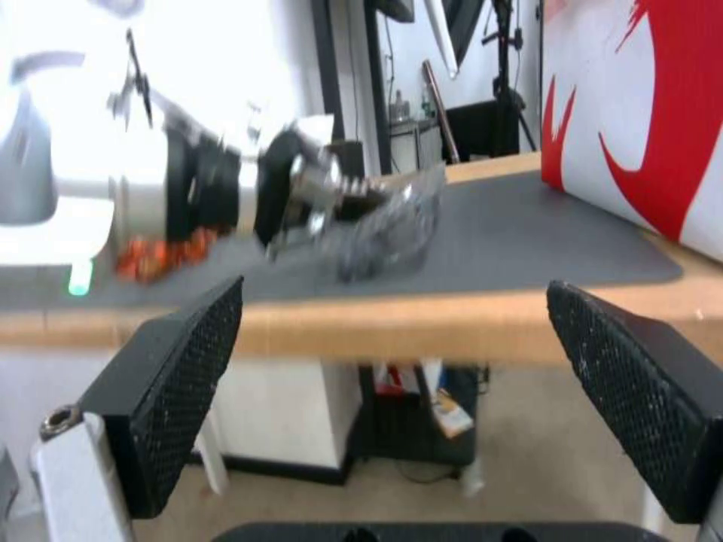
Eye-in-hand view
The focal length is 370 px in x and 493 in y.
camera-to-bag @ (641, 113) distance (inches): 9.9
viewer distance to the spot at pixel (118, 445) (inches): 2.7
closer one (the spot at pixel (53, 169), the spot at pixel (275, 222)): spot at pixel (53, 169)
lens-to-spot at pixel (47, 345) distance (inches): 14.6
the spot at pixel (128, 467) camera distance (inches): 2.7
